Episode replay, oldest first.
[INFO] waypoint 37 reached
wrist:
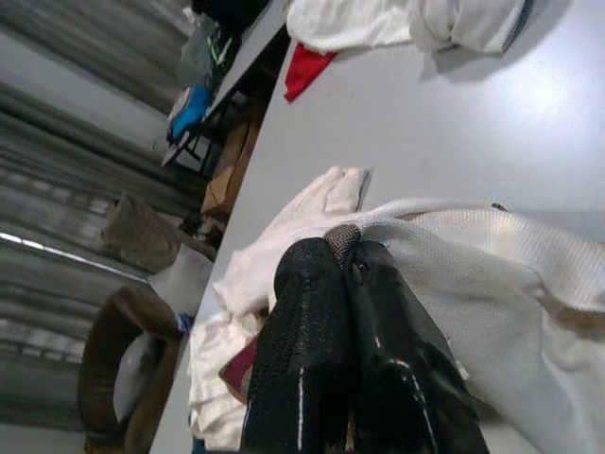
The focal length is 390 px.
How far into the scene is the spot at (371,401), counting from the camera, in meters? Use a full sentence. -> From the viewpoint of this photo, the spot at (371,401) is 0.061 m away.
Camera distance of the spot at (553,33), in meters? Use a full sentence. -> From the viewpoint of this photo, the spot at (553,33) is 0.290 m away.
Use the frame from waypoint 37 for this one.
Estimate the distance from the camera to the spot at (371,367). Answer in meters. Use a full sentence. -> The photo places the spot at (371,367) at a depth of 0.061 m.
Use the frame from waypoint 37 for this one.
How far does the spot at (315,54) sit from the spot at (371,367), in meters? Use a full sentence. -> Between the spot at (371,367) and the spot at (315,54), the distance is 0.706 m.
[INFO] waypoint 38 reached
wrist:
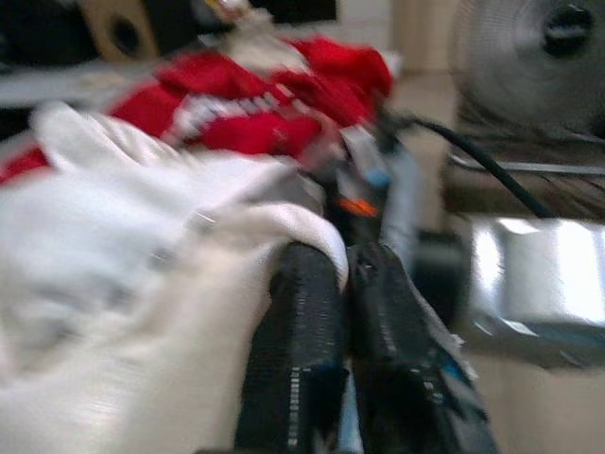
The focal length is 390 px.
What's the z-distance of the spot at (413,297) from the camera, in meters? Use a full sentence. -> Measured from the camera, the spot at (413,297) is 0.070 m away.
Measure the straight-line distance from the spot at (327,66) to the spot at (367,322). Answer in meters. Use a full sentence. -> The vector from the spot at (327,66) to the spot at (367,322) has a length of 0.664 m.
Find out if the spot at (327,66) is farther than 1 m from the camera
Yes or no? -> no
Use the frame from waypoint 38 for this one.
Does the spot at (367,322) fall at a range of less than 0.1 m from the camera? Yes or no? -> yes
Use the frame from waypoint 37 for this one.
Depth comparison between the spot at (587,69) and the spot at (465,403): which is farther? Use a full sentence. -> Between the spot at (587,69) and the spot at (465,403), the greater distance from the camera belongs to the spot at (587,69).
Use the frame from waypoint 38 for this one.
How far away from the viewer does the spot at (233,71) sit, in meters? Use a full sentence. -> The range from the camera to the spot at (233,71) is 0.598 m.
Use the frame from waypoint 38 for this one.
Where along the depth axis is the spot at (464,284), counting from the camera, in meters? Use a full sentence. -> From the lens, the spot at (464,284) is about 0.168 m away.
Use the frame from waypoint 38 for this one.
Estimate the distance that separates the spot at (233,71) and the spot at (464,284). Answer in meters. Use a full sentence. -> Between the spot at (233,71) and the spot at (464,284), the distance is 0.537 m.
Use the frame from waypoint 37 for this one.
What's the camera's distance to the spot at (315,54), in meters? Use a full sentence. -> Relative to the camera, the spot at (315,54) sits at a depth of 0.684 m.
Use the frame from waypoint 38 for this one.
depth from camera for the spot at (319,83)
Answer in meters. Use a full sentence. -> By my estimate, the spot at (319,83) is 0.494 m from the camera.
